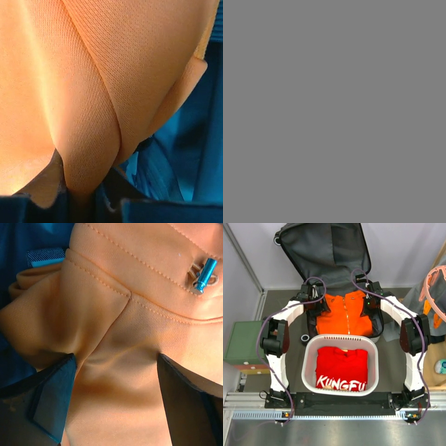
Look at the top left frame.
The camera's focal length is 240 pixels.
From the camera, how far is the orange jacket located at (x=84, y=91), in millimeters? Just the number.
91

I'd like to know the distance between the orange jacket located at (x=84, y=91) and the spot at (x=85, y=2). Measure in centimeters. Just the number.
3.1

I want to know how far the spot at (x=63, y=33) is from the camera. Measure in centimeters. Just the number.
8.9

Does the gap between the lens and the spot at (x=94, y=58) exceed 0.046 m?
Yes

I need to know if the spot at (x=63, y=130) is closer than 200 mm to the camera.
Yes

